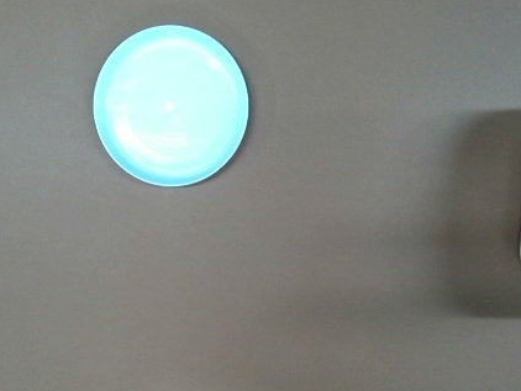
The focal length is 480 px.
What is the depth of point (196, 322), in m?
0.625
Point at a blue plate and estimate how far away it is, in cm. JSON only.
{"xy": [173, 104], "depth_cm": 57.5}
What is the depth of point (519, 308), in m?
0.605
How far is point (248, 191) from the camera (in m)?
0.595
